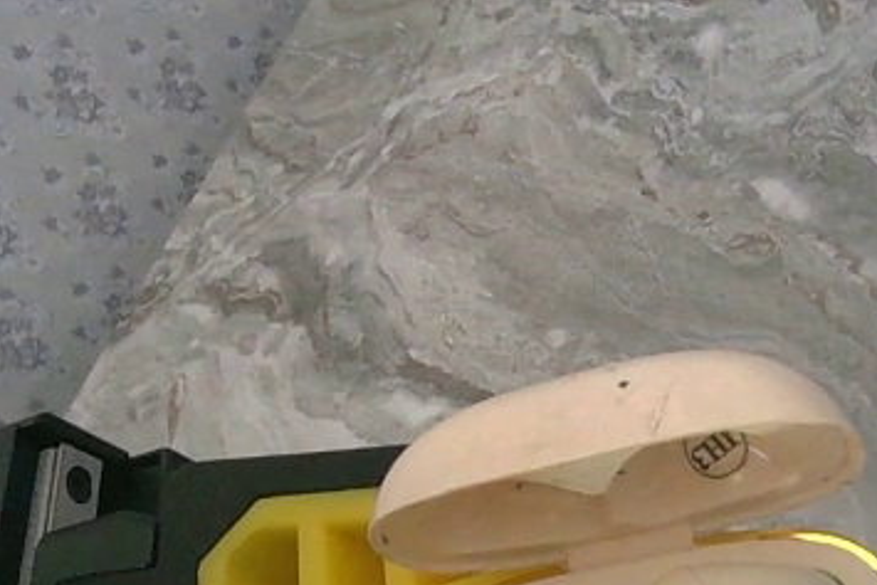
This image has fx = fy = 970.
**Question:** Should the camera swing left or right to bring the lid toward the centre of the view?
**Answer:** right

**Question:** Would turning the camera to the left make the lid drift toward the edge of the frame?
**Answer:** yes

